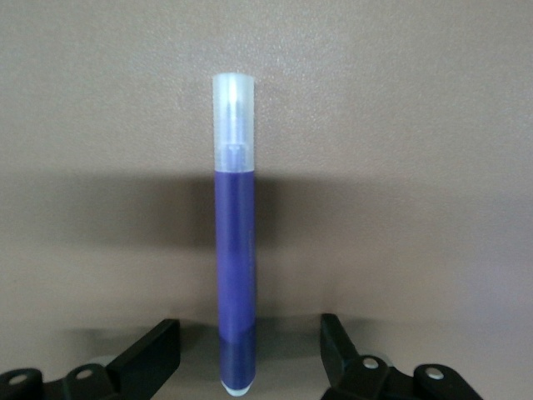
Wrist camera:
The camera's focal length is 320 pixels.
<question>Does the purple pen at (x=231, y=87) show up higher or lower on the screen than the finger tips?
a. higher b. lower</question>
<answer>a.</answer>
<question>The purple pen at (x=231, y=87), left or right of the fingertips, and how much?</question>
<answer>left: 0.003 meters</answer>
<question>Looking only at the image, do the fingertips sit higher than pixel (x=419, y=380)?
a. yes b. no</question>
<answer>a.</answer>
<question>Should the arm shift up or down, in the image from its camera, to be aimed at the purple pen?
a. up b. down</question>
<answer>a.</answer>
